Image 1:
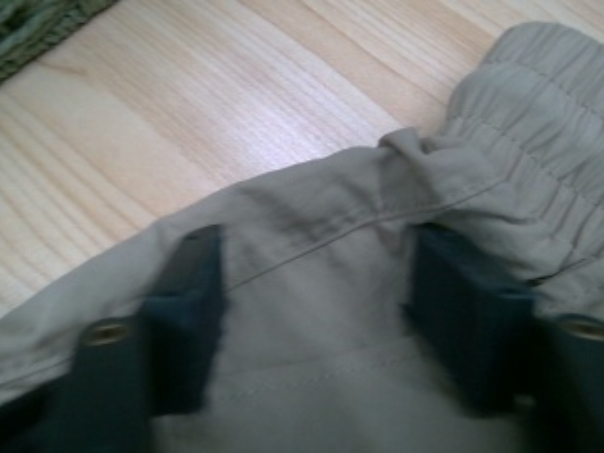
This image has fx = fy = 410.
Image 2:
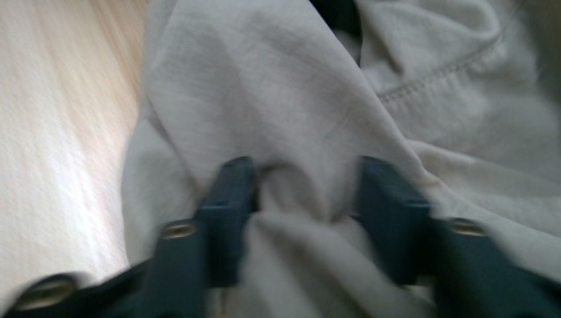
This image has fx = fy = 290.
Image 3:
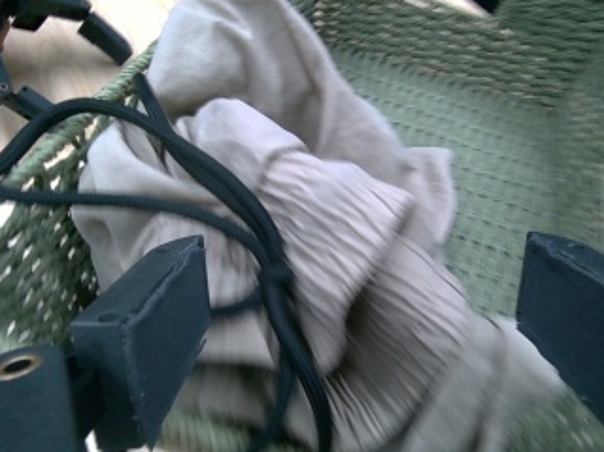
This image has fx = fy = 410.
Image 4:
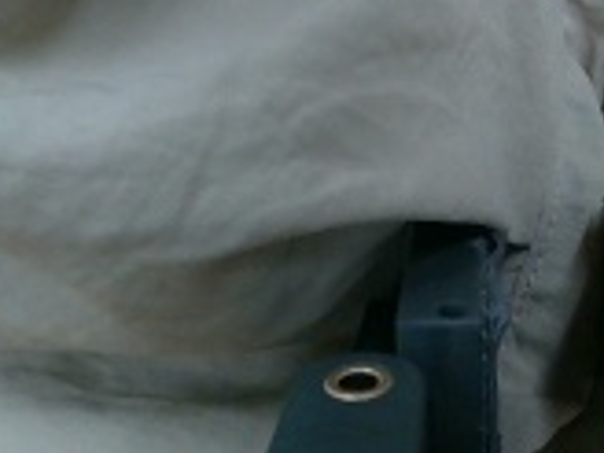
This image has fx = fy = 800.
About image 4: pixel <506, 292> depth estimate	92 millimetres
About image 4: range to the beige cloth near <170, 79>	87 millimetres
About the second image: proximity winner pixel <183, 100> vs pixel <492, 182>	pixel <183, 100>
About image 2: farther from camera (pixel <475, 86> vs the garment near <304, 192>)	pixel <475, 86>
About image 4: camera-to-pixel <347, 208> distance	88 millimetres
